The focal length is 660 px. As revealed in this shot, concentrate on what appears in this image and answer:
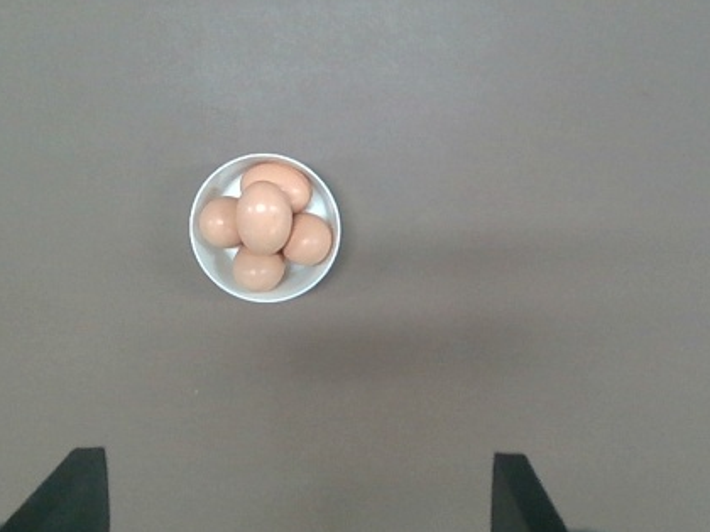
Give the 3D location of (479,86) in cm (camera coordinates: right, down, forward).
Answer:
(10.3, -14.9, 53.7)

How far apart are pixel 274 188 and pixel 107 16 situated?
0.205 m

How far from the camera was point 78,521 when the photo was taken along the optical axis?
137mm

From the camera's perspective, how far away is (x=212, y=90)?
0.538 m

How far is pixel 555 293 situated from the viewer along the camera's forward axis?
572 millimetres

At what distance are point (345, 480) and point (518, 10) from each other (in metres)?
0.438

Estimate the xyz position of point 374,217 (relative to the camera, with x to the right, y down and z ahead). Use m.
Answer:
(0.016, -0.042, 0.560)

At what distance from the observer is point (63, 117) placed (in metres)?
0.543

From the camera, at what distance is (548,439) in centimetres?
60.0

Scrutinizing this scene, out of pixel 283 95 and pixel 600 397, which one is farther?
pixel 600 397

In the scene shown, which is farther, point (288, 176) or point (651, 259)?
point (651, 259)

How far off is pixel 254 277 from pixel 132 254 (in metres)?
0.125

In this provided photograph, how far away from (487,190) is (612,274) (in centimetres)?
13.3

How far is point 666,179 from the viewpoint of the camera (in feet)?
1.810

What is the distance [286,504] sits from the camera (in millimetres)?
615

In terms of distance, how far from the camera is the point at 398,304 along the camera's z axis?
57.5cm

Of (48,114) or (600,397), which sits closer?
(48,114)
